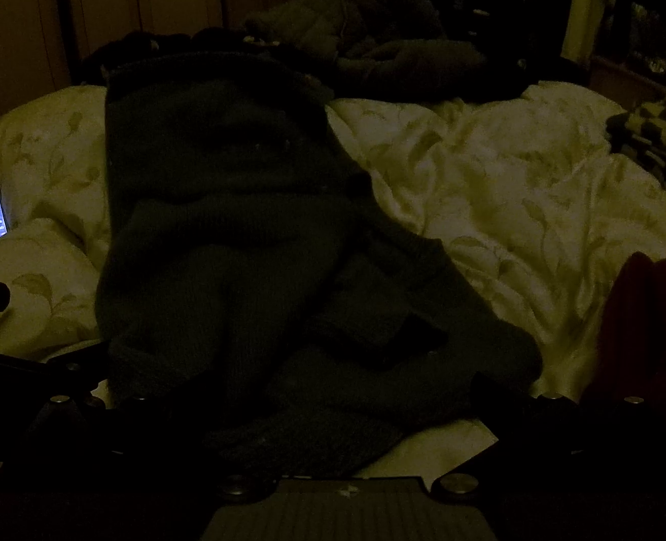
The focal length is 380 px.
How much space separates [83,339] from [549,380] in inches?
12.35

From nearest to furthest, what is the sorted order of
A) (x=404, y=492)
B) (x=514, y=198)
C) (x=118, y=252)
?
(x=404, y=492) < (x=118, y=252) < (x=514, y=198)

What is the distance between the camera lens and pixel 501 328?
236mm

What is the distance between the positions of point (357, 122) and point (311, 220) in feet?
0.708

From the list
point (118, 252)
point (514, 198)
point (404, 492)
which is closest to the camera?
point (404, 492)

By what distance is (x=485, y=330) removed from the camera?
234 mm

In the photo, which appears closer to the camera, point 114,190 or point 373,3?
point 114,190

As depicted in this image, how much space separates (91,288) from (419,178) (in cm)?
31.9

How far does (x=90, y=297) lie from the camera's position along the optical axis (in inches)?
8.58

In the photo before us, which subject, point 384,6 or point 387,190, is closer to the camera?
point 387,190

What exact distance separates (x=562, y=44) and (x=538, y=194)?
150.2 centimetres

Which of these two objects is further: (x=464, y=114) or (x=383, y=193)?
(x=464, y=114)

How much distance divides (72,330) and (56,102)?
33.9 centimetres

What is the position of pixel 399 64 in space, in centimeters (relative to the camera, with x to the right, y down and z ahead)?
(10.0, -32.0, 52.2)

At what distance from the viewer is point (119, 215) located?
252mm

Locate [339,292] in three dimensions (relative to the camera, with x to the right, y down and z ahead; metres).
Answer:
(0.004, 0.015, 0.261)

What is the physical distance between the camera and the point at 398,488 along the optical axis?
0.191ft

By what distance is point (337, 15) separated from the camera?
59.5 cm

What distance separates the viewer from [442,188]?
37.3 cm

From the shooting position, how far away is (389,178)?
0.386m

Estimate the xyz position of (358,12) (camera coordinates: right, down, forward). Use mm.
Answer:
(44, -494, 608)

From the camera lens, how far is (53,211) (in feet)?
0.808

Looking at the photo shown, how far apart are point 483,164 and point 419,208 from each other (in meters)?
0.102
